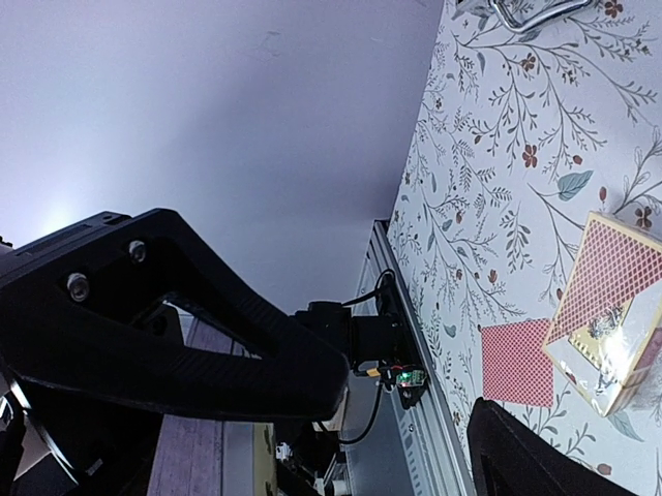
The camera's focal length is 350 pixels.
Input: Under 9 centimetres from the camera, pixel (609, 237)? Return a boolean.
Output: false
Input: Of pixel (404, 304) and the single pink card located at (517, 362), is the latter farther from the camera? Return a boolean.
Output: false
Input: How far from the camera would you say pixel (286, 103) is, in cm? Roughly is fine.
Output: About 48 centimetres.
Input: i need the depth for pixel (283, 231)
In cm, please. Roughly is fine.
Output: 62 centimetres, roughly.
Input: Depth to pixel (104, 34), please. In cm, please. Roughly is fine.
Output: Around 36 centimetres.
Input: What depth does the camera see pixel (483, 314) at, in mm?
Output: Roughly 286 millimetres.
